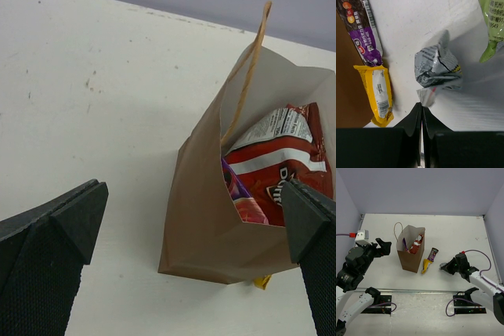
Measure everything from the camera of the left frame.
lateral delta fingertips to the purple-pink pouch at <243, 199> Should be 4.7 centimeters right.
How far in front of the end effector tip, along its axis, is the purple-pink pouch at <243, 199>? Approximately 9.4 centimeters.
